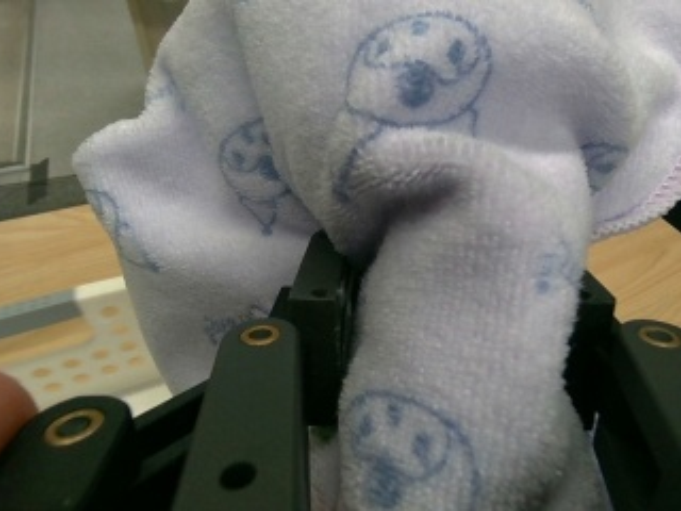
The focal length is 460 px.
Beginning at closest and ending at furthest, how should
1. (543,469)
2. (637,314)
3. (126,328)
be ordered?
(543,469) → (126,328) → (637,314)

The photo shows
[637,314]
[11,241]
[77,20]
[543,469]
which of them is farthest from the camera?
[77,20]

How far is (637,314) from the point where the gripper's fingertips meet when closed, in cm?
33.3

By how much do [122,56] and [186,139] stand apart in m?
2.397

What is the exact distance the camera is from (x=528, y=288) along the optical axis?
64mm

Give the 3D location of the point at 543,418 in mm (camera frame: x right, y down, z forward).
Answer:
(29, 23, 64)

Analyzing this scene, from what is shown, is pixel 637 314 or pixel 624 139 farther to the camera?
pixel 637 314

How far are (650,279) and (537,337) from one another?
404 mm

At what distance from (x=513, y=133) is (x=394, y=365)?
0.139 feet

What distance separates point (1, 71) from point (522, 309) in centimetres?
248.3

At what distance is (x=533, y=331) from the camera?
64 mm

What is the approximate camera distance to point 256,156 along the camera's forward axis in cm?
9.9

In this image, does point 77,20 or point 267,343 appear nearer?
point 267,343

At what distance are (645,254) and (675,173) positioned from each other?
0.379 metres

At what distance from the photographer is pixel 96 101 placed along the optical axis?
1.865m

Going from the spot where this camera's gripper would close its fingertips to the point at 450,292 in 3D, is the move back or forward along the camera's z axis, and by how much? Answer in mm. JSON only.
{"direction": "back", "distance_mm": 45}

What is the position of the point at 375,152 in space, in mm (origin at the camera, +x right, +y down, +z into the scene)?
(6, -16, 74)

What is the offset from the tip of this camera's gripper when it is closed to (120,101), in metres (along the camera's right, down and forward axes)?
(-0.869, -0.607, 1.760)

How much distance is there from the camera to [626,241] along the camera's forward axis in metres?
0.417

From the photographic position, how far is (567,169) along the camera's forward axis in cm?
7.2

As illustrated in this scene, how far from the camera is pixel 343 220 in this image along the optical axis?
0.282 ft

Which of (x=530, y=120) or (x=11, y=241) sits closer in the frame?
(x=530, y=120)

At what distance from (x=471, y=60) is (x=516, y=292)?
0.037 m

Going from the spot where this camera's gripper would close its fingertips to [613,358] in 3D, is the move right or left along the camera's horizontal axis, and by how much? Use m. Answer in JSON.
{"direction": "right", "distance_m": 0.024}

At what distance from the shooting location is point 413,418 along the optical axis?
0.066 metres

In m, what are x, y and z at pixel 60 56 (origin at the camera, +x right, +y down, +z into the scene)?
(-1.205, -0.863, 2.110)

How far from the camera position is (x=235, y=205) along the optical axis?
105mm
